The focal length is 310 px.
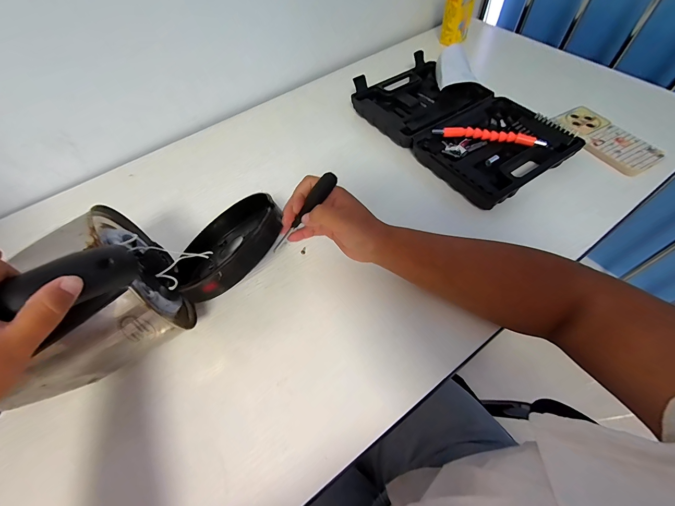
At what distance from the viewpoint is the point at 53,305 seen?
0.646ft

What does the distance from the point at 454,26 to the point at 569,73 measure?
309mm

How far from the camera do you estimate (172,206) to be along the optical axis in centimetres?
49.7

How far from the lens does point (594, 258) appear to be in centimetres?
109.1

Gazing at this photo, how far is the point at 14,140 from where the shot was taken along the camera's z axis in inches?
18.84

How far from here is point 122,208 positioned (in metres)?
0.49

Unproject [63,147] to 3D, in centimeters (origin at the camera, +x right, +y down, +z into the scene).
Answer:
(-46.2, -17.7, 52.0)

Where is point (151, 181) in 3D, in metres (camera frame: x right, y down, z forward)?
(-0.320, -0.123, 0.531)

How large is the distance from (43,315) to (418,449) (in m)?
0.47

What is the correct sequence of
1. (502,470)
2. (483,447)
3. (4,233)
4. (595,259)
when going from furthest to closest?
(595,259) > (4,233) > (483,447) > (502,470)

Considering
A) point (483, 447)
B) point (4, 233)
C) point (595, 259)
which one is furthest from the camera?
point (595, 259)

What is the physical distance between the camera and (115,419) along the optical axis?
337mm

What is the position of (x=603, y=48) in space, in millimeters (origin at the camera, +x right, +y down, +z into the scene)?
(744, -572, 861)

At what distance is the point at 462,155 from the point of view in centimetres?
51.4

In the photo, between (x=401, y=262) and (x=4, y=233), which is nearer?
(x=401, y=262)

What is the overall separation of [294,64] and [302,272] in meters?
1.02

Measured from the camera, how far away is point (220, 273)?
31.1 centimetres

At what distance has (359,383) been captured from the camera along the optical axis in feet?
1.13

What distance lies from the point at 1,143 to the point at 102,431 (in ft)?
1.52

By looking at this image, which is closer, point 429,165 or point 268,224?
point 268,224

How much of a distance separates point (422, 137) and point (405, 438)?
47.0cm

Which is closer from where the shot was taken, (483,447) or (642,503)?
(642,503)

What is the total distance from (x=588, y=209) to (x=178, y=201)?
69.4 cm
